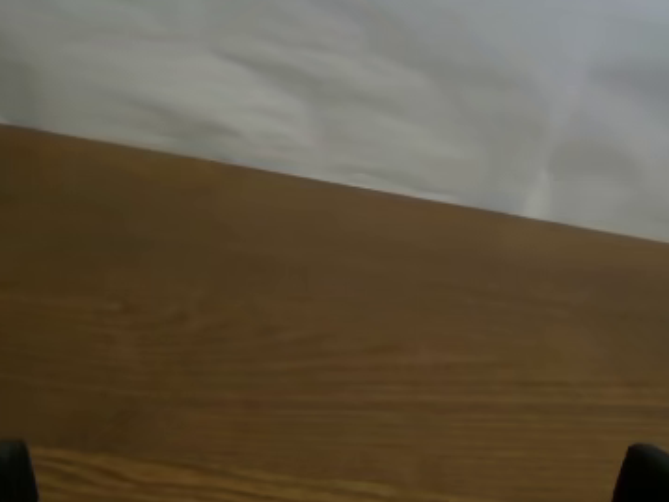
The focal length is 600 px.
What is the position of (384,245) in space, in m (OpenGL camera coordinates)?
(0.045, 0.005, -0.547)

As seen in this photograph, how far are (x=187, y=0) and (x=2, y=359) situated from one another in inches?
14.51

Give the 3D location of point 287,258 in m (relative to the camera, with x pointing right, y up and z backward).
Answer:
(-0.038, -0.006, -0.493)

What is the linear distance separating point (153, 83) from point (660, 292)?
1.742 feet

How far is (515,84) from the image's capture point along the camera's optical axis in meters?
0.599

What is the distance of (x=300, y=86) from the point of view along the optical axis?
0.596 metres

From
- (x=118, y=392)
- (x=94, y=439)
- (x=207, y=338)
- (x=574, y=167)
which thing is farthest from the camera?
(x=574, y=167)

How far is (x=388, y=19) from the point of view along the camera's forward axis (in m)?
0.566

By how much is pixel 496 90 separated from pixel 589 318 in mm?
239

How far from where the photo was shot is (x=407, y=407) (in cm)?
37.0

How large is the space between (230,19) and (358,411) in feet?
1.276

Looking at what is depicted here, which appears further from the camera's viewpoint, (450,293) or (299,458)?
(450,293)

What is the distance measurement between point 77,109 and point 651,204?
616mm

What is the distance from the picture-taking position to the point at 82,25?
1.843ft

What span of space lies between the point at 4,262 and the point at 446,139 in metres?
0.423

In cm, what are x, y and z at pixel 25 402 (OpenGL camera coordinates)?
(-16.4, -8.0, -31.3)

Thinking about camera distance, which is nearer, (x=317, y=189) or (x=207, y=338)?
(x=207, y=338)

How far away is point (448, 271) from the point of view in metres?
0.529

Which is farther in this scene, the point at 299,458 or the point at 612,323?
the point at 612,323

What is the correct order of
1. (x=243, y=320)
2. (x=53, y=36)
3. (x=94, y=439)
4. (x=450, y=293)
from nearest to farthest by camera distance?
(x=94, y=439) → (x=243, y=320) → (x=450, y=293) → (x=53, y=36)

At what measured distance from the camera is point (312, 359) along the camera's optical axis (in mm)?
391

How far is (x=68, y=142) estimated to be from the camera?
0.597 metres

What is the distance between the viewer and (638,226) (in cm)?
68.0
